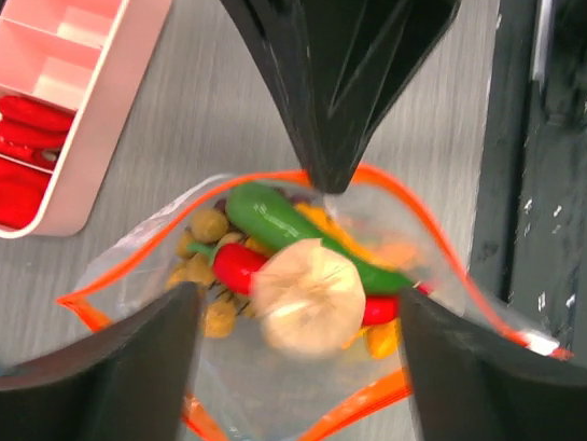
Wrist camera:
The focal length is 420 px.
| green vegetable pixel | 268,219 |
